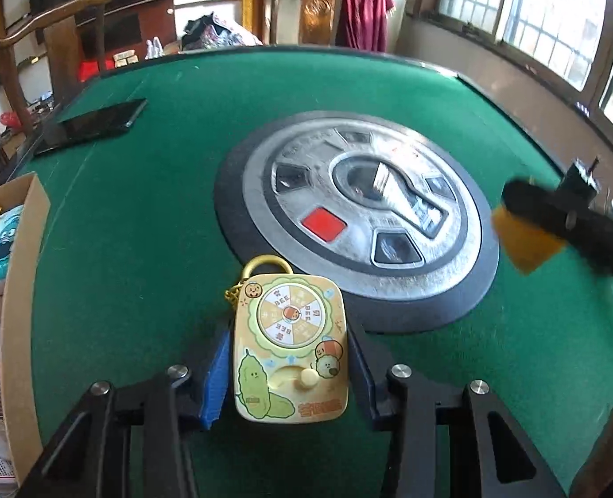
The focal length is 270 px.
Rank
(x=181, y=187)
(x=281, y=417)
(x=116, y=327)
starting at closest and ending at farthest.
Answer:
(x=281, y=417), (x=116, y=327), (x=181, y=187)

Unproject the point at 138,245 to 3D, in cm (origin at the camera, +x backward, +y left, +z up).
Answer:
(-14.8, 10.5, 0.2)

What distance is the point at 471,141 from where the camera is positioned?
0.281 meters

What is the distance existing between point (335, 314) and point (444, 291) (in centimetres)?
8.6

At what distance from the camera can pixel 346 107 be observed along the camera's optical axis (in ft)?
0.907

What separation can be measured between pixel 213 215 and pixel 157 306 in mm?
69

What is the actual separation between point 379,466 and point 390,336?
2.73 inches

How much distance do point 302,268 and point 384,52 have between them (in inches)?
46.49

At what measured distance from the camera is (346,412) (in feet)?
0.360

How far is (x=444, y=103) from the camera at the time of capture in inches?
13.61

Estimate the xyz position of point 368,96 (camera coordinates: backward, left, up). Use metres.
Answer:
(-0.308, -0.083, 0.197)

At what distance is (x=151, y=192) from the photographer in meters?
0.176

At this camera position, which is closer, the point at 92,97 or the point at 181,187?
the point at 181,187

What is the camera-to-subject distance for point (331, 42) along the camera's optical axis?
90.4 cm

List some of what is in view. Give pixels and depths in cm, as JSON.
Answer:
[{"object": "green felt table", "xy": [136, 222], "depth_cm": 15.8}, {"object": "black phone", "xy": [91, 125], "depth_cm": 22.0}, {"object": "yellow cartoon toy card", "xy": [289, 346], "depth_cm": 9.9}]

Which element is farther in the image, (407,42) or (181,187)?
(407,42)

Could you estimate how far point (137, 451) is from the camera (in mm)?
83

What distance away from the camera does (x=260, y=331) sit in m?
0.100
